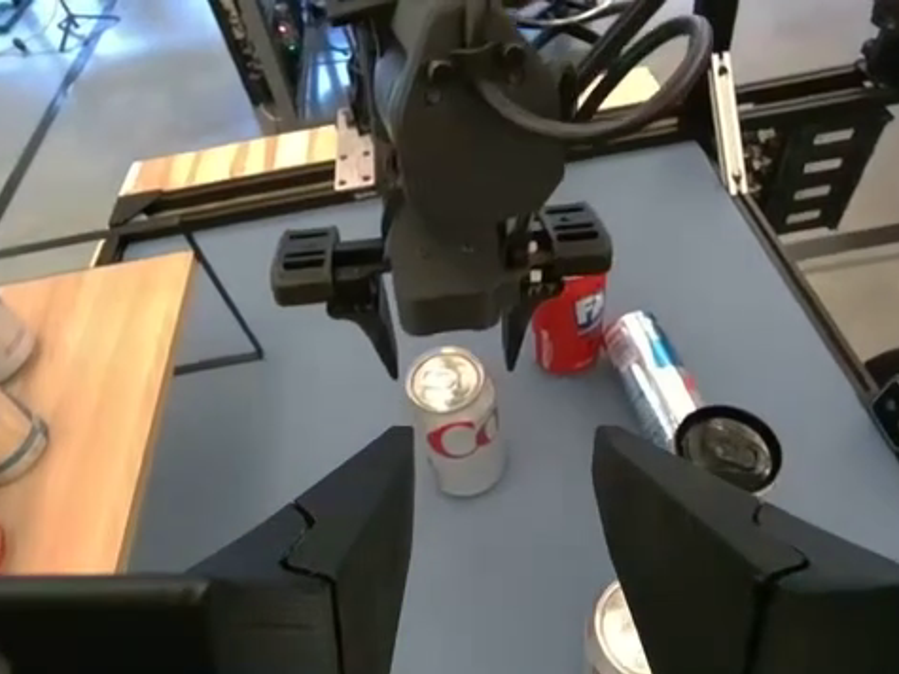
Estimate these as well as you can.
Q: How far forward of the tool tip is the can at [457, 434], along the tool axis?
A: The can at [457, 434]: 11.1 in.
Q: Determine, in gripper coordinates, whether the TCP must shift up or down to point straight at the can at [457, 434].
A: It's down in the gripper's frame.
